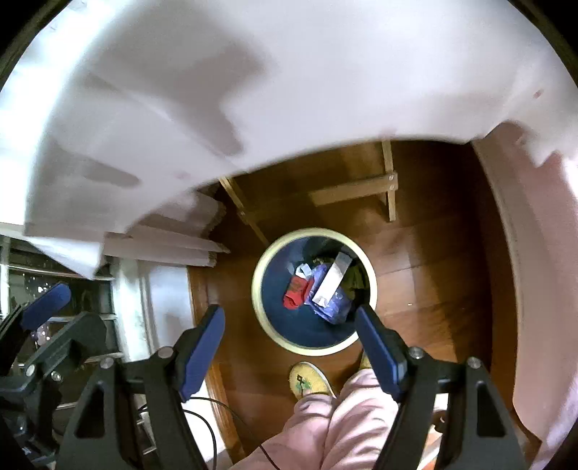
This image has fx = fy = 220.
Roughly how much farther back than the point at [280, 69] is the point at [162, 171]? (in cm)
6.2 cm
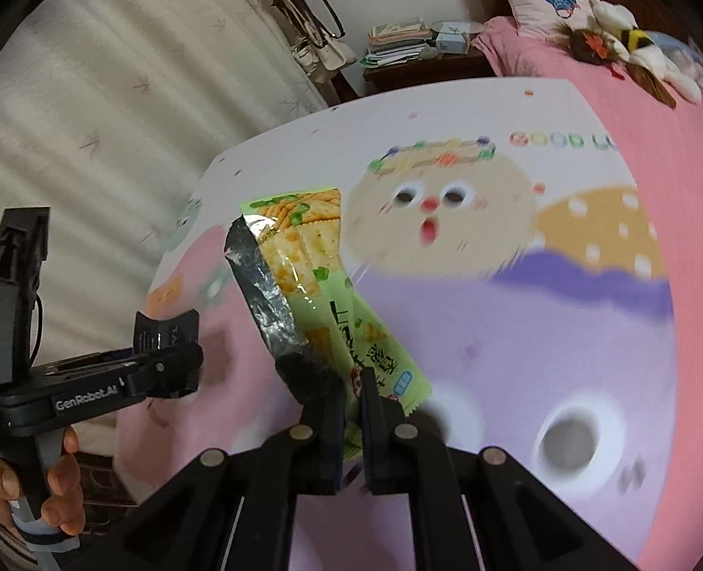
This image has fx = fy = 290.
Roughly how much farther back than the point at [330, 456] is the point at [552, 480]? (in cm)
4.2 cm
